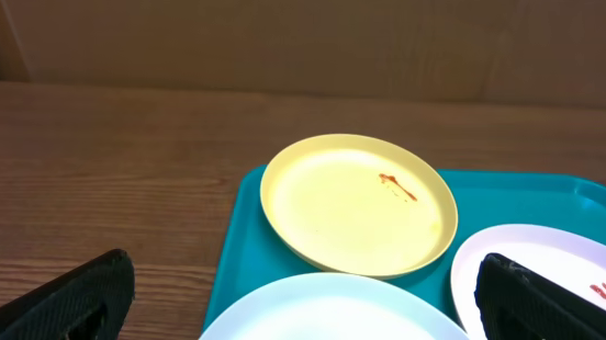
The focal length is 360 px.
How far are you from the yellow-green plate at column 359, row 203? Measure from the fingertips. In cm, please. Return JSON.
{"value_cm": 27.5}
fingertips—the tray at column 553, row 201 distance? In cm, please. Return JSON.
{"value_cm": 40.5}
